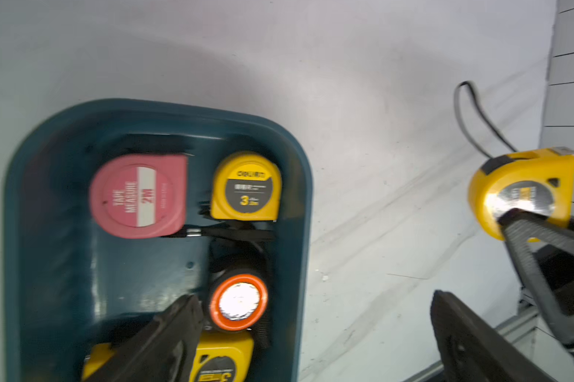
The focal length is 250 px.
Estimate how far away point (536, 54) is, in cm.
44.3
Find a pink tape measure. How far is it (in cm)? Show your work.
Pixel: (138, 186)
Edge pixels: (137, 238), (138, 154)
Size in the image = sqrt((138 - 137)**2 + (238 - 154)**2) = 84 px
True size ~ 5.6 cm
Distance from the camera = focal length * true size / size in the image = 250 * 5.6 / 84 = 16.7 cm
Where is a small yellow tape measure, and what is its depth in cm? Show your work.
Pixel: (246, 178)
Edge pixels: (243, 220), (251, 152)
Size in the image = sqrt((251 - 243)**2 + (220 - 152)**2) = 68 px
True size ~ 5.3 cm
Distance from the camera = focal length * true size / size in the image = 250 * 5.3 / 68 = 19.5 cm
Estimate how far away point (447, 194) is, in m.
0.372
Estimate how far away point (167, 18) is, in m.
0.187
